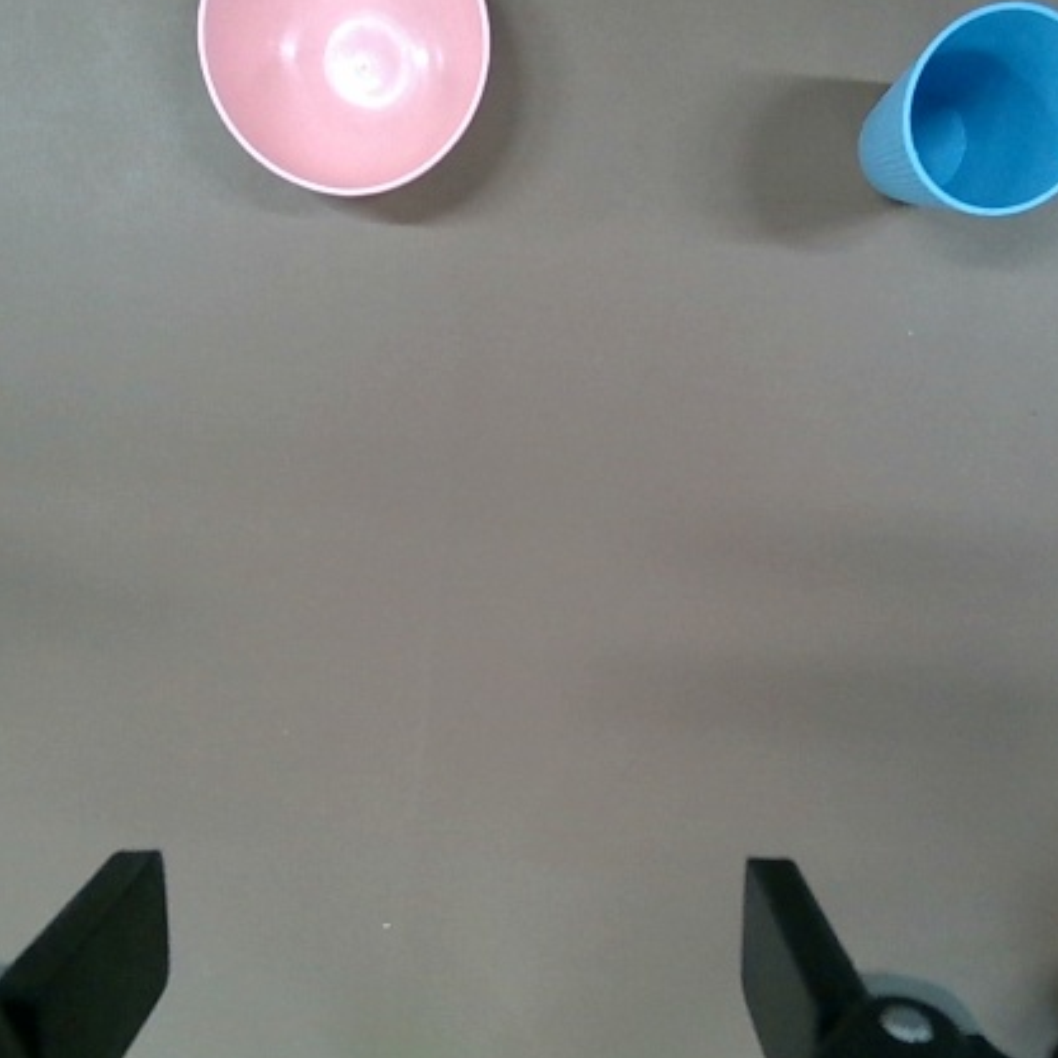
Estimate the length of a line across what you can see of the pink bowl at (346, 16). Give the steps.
Actual size: about 13.4 cm
Edge pixels: (201, 52), (488, 52)
Apparent size = 488 - 201 = 287 px
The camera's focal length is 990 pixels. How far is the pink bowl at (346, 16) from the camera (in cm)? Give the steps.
Depth = focal length * actual size / apparent size = 990 * 13.4 / 287 = 46.2 cm
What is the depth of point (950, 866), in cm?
60.1
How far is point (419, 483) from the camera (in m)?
0.55
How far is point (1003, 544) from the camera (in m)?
0.55
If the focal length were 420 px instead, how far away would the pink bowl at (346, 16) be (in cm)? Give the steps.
Depth = focal length * actual size / apparent size = 420 * 13.4 / 287 = 19.6 cm
